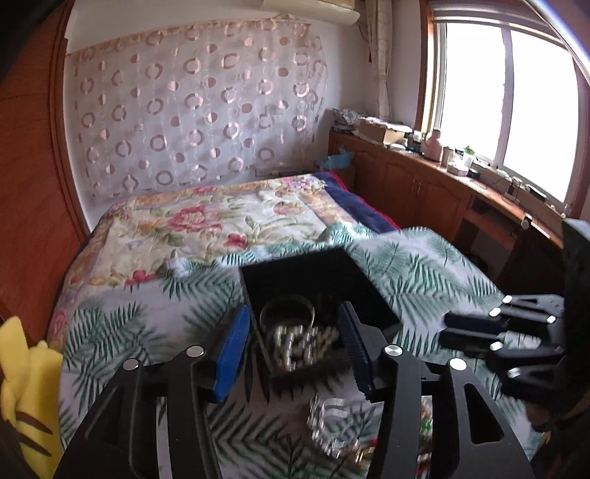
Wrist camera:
| the spot at column 410, row 132 or the bed @ column 155, row 228 in front | The bed @ column 155, row 228 |
| the spot at column 235, row 132 camera depth | 1.72 m |
| true distance the bed @ column 155, row 228 to the spot at column 227, row 429 | 0.98 m |
| the spot at column 424, row 315 range from camera | 0.26 m |
| nearer to lens (the spot at column 274, row 171 / the spot at column 430, row 186) | The spot at column 430, row 186 |
| distant one of the spot at column 375, row 129, the spot at column 227, row 429 | The spot at column 375, row 129 |
| Euclidean the spot at column 235, row 132–the spot at column 375, row 129 | 1.16 m |
